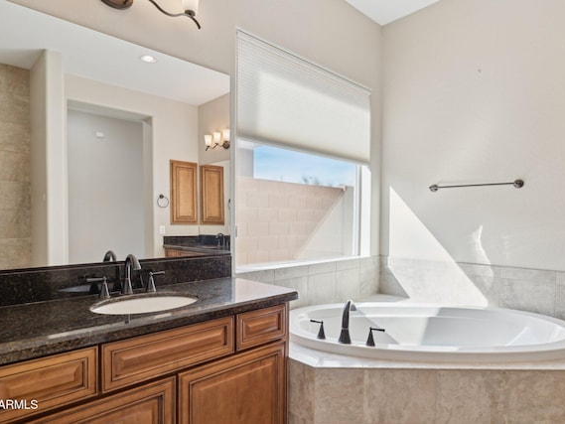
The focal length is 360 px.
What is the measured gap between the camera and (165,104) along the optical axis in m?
1.86

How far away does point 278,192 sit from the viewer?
9.30 ft

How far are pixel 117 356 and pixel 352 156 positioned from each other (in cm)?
234

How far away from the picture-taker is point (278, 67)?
2.40 meters

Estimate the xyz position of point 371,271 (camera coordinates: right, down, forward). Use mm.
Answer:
(778, 519, 3124)

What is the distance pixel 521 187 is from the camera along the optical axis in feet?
8.00

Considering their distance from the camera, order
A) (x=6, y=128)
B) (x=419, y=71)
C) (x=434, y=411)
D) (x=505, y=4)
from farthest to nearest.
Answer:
1. (x=419, y=71)
2. (x=505, y=4)
3. (x=434, y=411)
4. (x=6, y=128)

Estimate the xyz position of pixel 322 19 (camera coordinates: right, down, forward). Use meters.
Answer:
(0.29, -1.42, 2.65)

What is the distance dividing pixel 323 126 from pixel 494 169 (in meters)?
1.27

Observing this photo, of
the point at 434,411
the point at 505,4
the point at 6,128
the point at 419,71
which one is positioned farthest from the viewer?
the point at 419,71

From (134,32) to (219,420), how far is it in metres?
1.73

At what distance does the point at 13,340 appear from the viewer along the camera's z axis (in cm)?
95

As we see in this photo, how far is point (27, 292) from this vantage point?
137 centimetres

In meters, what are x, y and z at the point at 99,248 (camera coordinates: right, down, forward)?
(-0.81, 0.16, 1.59)

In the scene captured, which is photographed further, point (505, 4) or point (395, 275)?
point (395, 275)

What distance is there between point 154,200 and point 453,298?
2.30 metres

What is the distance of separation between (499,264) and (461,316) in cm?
46

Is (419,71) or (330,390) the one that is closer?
(330,390)

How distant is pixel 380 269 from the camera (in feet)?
10.5

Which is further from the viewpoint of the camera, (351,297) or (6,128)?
(351,297)

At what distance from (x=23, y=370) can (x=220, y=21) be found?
1.88 meters

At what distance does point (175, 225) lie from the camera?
1875 millimetres

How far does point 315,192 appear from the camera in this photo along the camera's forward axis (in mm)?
3075
